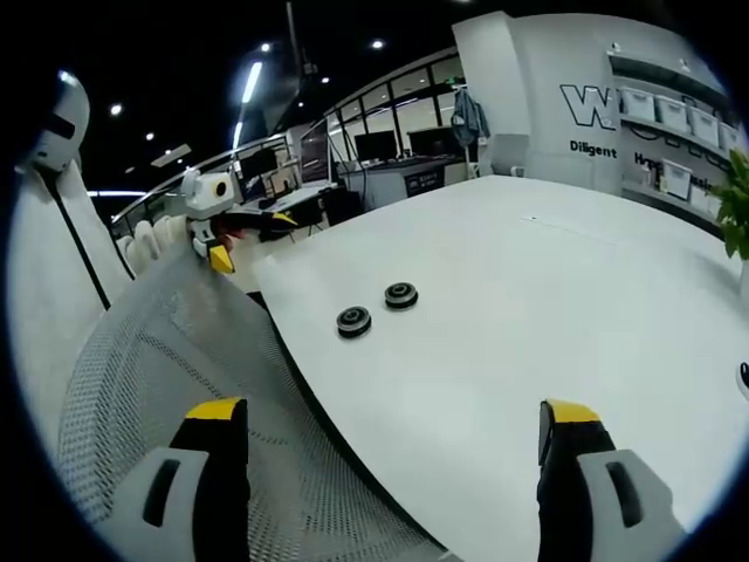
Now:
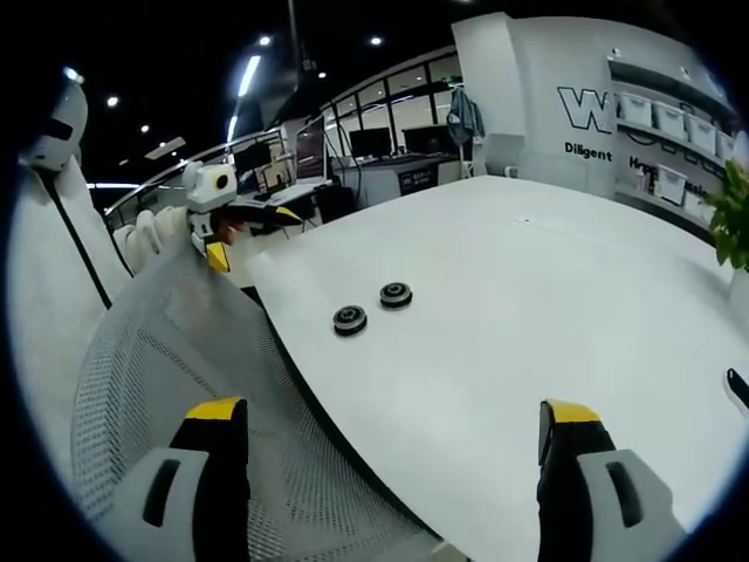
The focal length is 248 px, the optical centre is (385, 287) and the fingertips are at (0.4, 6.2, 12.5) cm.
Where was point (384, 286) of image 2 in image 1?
[389, 286]
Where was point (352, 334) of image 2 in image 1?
[356, 336]
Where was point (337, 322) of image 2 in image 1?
[341, 324]
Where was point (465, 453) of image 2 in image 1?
[471, 456]
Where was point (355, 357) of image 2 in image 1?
[359, 359]
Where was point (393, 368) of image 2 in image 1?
[398, 370]
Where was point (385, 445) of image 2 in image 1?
[388, 448]
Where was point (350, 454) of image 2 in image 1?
[351, 457]
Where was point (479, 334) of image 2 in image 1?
[486, 333]
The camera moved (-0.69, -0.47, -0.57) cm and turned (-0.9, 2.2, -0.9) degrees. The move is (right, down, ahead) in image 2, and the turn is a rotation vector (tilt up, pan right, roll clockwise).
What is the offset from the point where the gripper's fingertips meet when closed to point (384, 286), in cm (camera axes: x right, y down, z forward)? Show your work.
In image 1: (389, 286)
Lens distortion: small
Corrected for the turn = (389, 286) rotated by (0.9, -2.2, 0.9) degrees = (380, 282)
Parallax in x = 380 - 384 = -4 px, too small to triangulate
Depth by eye: about 35.5 cm
Right of the camera = (x - centre x) * depth / focal length = (384 - 385) * 35.5 / 248 = -0.1 cm
Down from the camera = (y - centre y) * depth / focal length = (286 - 287) * 35.5 / 248 = -0.1 cm
From the fingertips = (right, down, depth) - fingertips = (-0.1, -0.1, 35.5) - (0.4, 6.2, 12.5) = (-0.5, -6.3, 23.0) cm
Between the fingers? no
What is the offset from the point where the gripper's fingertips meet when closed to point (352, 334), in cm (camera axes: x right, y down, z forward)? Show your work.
In image 1: (356, 336)
Lens distortion: small
Corrected for the turn = (356, 336) rotated by (0.9, -2.2, 0.9) degrees = (346, 332)
Parallax in x = 346 - 352 = -6 px, too small to triangulate
Depth by eye: about 30.7 cm
Right of the camera = (x - centre x) * depth / focal length = (352 - 385) * 30.7 / 248 = -4.1 cm
Down from the camera = (y - centre y) * depth / focal length = (334 - 287) * 30.7 / 248 = 5.8 cm
From the fingertips = (right, down, depth) - fingertips = (-4.1, 5.8, 30.7) - (0.4, 6.2, 12.5) = (-4.5, -0.4, 18.2) cm
Between the fingers? no
